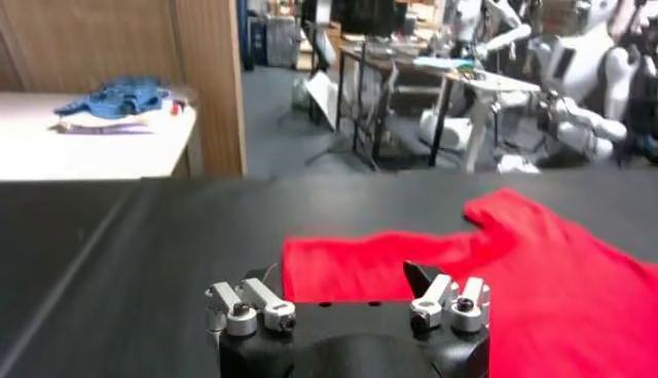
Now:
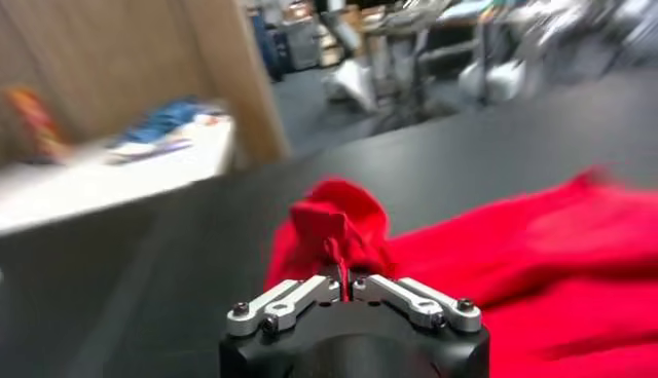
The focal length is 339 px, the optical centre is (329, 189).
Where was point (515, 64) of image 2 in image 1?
[466, 122]
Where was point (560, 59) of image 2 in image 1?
[503, 126]
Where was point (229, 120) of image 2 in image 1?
[194, 113]
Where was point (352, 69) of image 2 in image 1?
[323, 83]
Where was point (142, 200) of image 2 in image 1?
[88, 184]
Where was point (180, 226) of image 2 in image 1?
[128, 224]
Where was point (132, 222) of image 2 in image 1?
[74, 207]
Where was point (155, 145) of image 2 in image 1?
[109, 122]
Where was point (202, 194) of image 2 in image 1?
[155, 193]
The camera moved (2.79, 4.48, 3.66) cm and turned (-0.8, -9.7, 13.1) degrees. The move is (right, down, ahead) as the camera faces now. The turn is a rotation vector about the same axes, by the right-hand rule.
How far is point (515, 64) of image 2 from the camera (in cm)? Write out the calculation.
Same point in image 1: (466, 122)
Lens distortion: small
Corrected for the turn = (466, 122) rotated by (0.8, 9.7, -13.1) degrees = (517, 72)
Shift in y = 72 - 64 = 8 px, too small to triangulate
Estimated depth ~ 262.6 cm
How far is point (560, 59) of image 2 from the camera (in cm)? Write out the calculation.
Same point in image 1: (503, 126)
Lens distortion: small
Corrected for the turn = (503, 126) rotated by (0.8, 9.7, -13.1) degrees = (561, 65)
Shift in y = 65 - 59 = 6 px, too small to triangulate
Estimated depth ~ 320.8 cm
